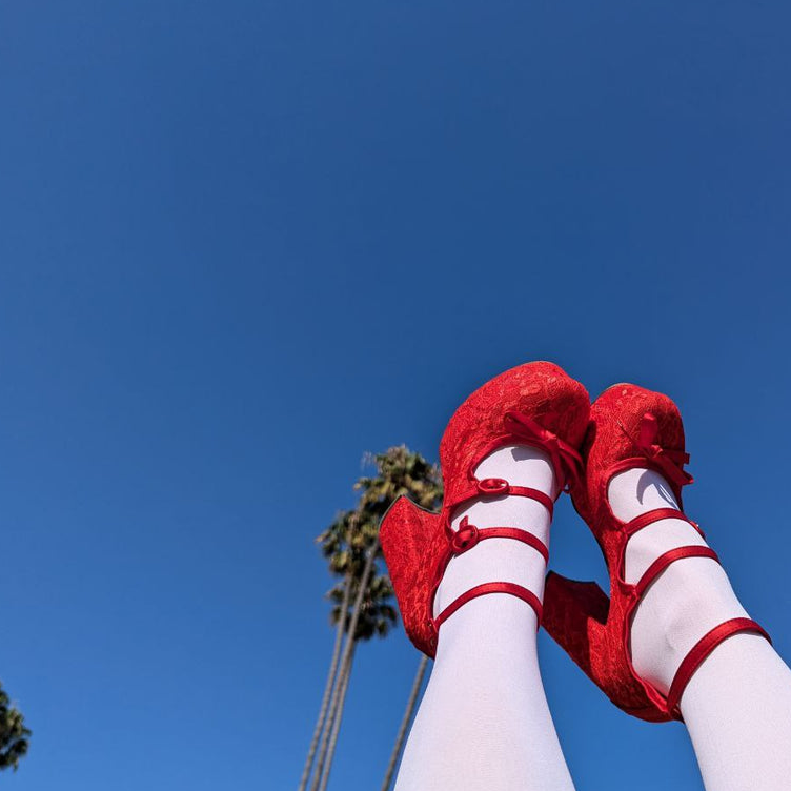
The camera sees the red lace shoe at <586, 603> at a depth of 482 mm.
Taking depth into account, the red satin bow knot at <548, 444> and the red lace shoe at <586, 603> are 103 mm apart.
The distance from the camera to the red satin bow knot at <548, 444> is 469 mm.
The range from the camera to the shoe heel at <412, 566> is 446 mm.
